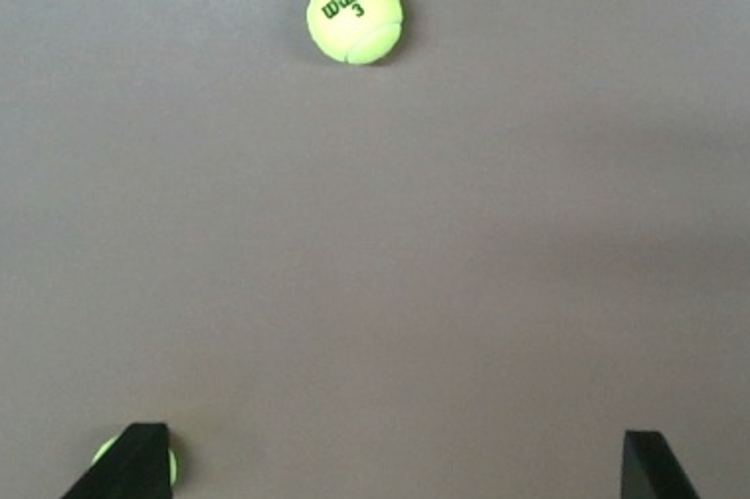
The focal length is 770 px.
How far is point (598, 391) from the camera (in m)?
0.650
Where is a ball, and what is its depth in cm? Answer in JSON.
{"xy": [353, 10], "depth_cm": 53.8}
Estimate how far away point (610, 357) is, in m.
0.644
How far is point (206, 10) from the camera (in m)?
0.596
